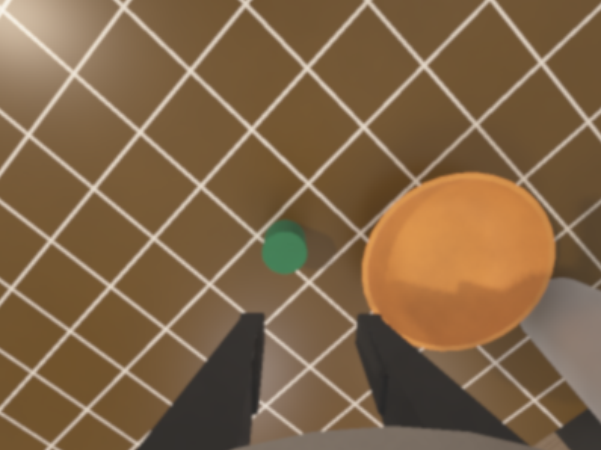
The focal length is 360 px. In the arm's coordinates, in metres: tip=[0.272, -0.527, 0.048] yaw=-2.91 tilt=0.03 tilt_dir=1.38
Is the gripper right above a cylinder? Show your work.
Cylinder: pixel (284, 246)
Spot straight below the gripper: (302, 250)
Error right in the picture: about -0.010 m
Error up in the picture: about 0.002 m
Picture right, in the arm's axes = (cos(yaw), sin(yaw)) = (cos(-2.91), sin(-2.91)) = (-0.973, -0.230)
Picture up, in the arm's axes = (-sin(yaw), cos(yaw)) = (0.230, -0.973)
Move = error right * picture right + error up * picture up = -0.010 * (-0.973, -0.230) + 0.002 * (0.230, -0.973) = (0.010, 0.000) m
Goal = tip + move = (0.272, -0.527) + (0.010, 0.000) = (0.282, -0.527) m
Distance to move = sqrt(0.010^2 + 0.000^2) = 0.010 m
Lined up (within 0.02 m)? 0.010 < 0.02, so yes
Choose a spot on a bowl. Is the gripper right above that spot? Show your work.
Bowl: pixel (458, 261)
Spot straight below the gripper: (302, 250)
Error right in the picture: about 0.096 m
Error up in the picture: about -0.014 m
Picture right, in the arm's axes = (cos(yaw), sin(yaw)) = (cos(-2.91), sin(-2.91)) = (-0.973, -0.230)
Picture up, in the arm's axes = (-sin(yaw), cos(yaw)) = (0.230, -0.973)
Move = error right * picture right + error up * picture up = 0.096 * (-0.973, -0.230) + (-0.014) * (0.230, -0.973) = (-0.097, -0.008) m
Goal = tip + move = (0.272, -0.527) + (-0.097, -0.008) = (0.175, -0.535) m
Distance to move = sqrt((-0.097)^2 + (-0.008)^2) = 0.097 m
Lined up (within 0.02 m)? 0.097 >= 0.02, so no
